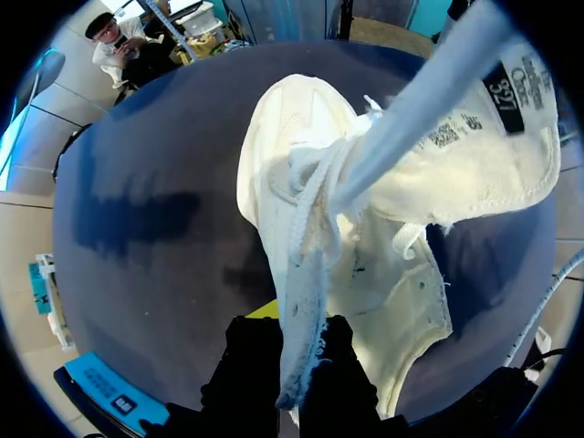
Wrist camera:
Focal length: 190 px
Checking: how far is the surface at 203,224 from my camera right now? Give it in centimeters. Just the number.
19.0

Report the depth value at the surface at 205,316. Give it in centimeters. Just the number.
18.5

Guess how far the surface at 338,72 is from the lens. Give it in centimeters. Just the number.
18.1

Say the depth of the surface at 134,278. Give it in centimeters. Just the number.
20.0

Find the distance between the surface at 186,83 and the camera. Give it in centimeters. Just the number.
20.5

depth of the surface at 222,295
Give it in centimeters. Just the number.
18.4

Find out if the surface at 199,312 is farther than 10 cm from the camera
Yes

